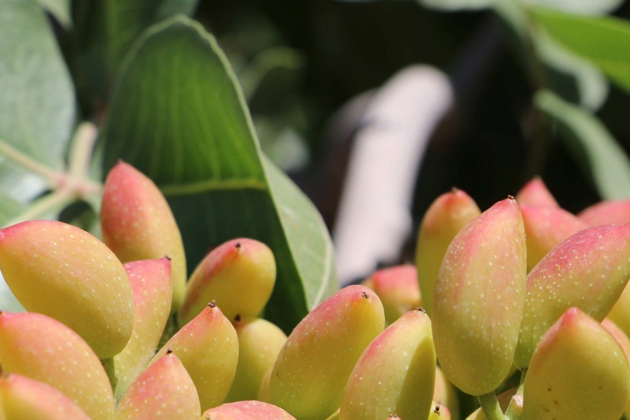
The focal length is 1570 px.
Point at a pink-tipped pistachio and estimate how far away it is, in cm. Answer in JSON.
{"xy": [481, 300], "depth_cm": 18.5}
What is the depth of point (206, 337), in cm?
19.1
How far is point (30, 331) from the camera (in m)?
0.174
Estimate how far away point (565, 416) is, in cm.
18.4
